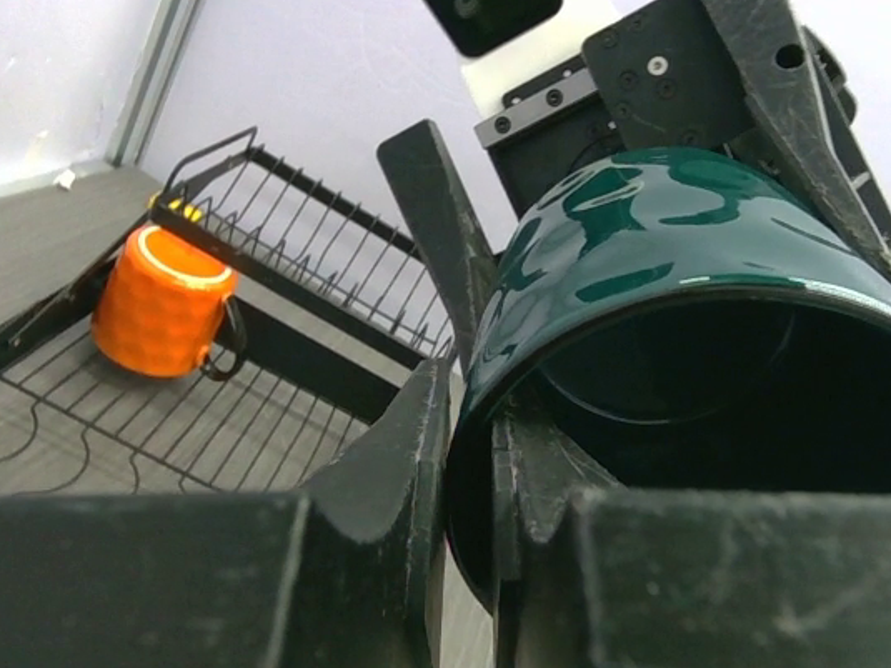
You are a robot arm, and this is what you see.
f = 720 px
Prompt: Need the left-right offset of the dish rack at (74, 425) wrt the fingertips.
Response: From here, 265 millimetres to the left.

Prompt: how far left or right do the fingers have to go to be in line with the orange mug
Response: Best guess: 224 millimetres to the left.

